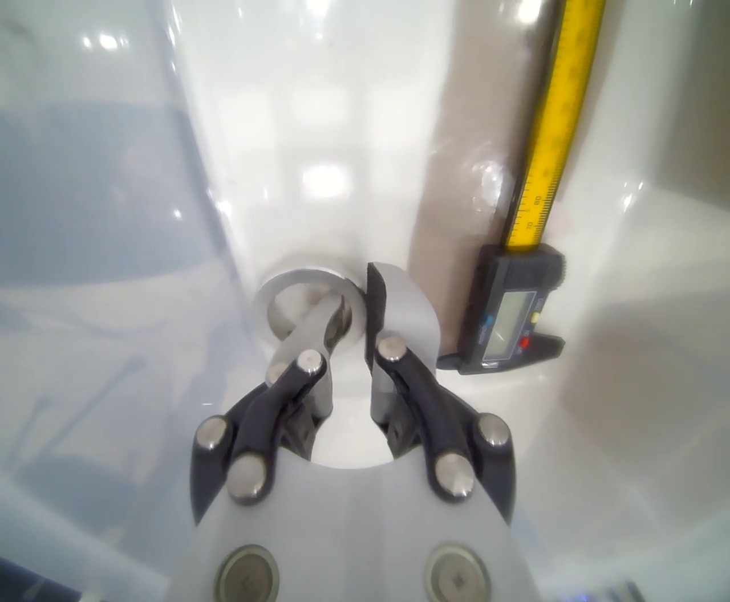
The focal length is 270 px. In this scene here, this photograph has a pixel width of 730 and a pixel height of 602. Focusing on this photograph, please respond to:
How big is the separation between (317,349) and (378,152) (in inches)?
2.85

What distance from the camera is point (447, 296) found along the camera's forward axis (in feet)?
0.43

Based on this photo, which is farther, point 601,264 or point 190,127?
point 601,264

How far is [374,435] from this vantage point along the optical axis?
19.5 cm

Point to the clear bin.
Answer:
(319, 114)

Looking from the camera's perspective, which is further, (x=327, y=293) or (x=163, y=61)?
(x=327, y=293)

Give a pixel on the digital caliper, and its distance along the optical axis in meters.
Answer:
(514,320), 0.120 meters

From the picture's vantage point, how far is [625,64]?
8.1 centimetres

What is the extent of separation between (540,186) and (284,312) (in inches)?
4.60

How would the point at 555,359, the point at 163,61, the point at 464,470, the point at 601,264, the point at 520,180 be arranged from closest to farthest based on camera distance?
the point at 464,470, the point at 163,61, the point at 520,180, the point at 601,264, the point at 555,359

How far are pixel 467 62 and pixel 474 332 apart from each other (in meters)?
0.10

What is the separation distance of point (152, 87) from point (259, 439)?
0.11 metres

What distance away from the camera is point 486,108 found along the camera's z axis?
0.09 meters

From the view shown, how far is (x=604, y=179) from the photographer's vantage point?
0.10 m

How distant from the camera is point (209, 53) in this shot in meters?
0.08

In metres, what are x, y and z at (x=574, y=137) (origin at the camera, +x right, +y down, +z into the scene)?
(0.080, -0.057, 0.094)

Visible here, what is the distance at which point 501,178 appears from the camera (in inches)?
4.01

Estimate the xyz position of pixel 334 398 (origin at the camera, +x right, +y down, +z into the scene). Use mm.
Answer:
(-14, 66, 169)

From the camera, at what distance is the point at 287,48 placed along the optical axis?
0.261ft

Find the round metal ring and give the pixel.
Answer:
[279,297]
